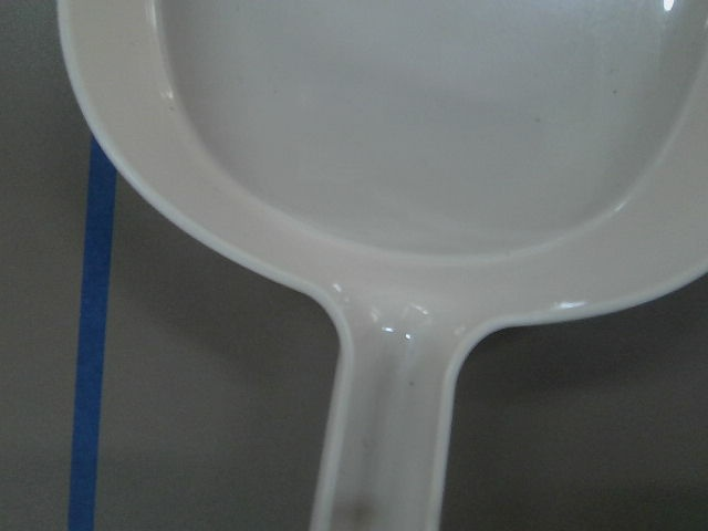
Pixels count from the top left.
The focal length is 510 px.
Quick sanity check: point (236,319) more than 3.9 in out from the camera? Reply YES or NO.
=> YES
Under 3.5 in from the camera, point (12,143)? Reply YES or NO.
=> NO
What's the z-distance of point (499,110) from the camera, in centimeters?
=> roughly 18.6 cm
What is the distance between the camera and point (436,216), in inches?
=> roughly 7.5 in
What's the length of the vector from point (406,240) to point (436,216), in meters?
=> roughly 0.014 m
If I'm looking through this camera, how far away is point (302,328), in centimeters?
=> roughly 19.5 cm
